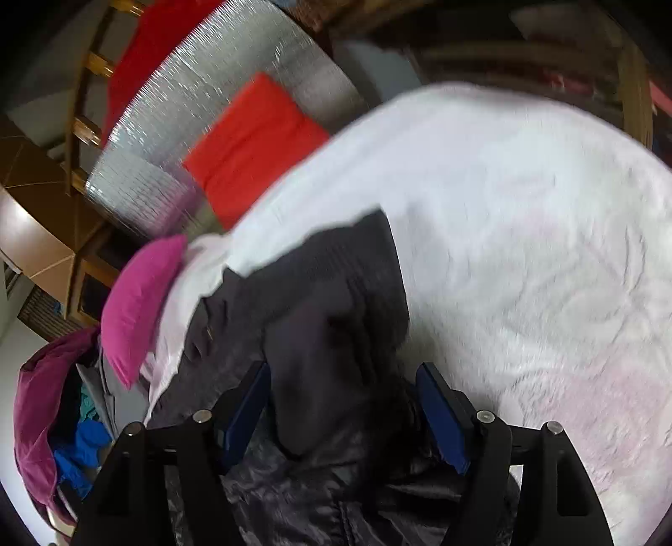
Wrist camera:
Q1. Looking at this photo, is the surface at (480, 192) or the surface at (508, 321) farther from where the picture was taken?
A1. The surface at (480, 192).

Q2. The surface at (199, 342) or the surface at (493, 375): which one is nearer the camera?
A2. The surface at (493, 375).

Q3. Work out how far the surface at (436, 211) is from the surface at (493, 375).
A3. ~14.8 cm.

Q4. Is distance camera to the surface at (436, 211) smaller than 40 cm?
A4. Yes.

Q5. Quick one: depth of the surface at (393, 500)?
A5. ~9.7 cm.

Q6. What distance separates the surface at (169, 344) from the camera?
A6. ~53.8 cm.

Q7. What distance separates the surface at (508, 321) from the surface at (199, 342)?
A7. ~39.0 cm.

